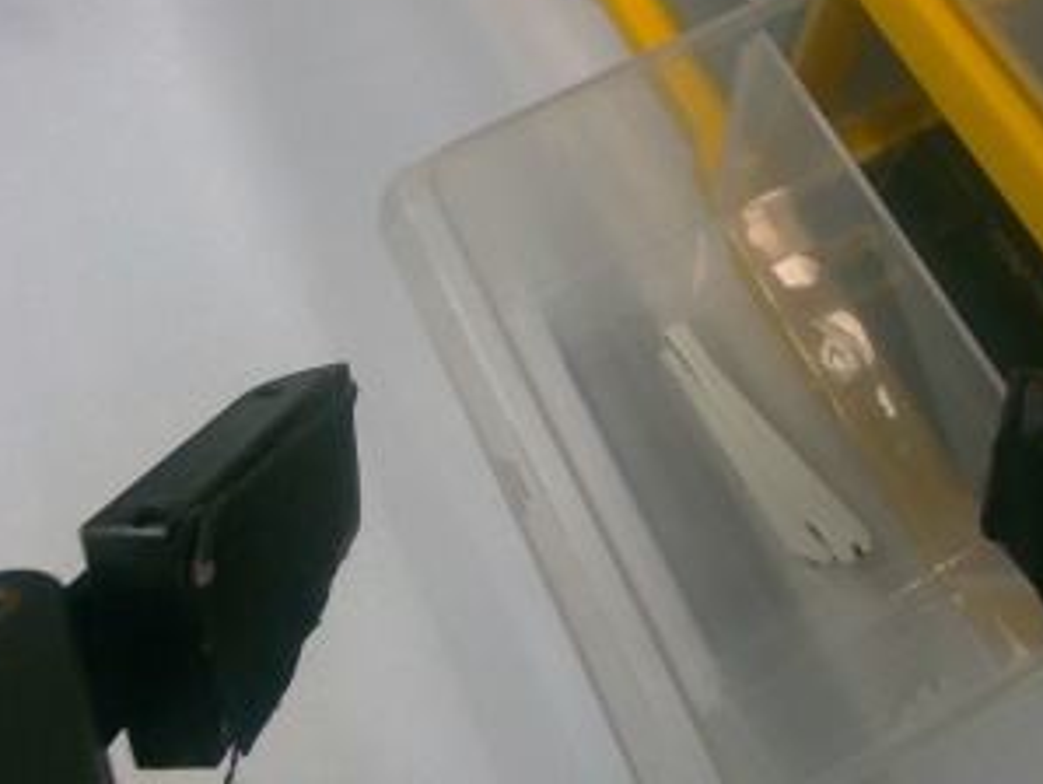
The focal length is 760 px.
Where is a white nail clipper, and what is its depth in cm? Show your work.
Location: (824, 533)
Opposite edges: (662, 352), (848, 561)
Span in pixels = sqrt((848 - 662)^2 + (561 - 352)^2) = 280 px
True span ≈ 7.9 cm
Depth = focal length * true span / span in pixels = 760 * 7.9 / 280 = 21.4 cm
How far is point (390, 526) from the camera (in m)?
0.218
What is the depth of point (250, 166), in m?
0.253
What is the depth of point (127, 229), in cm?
24.7
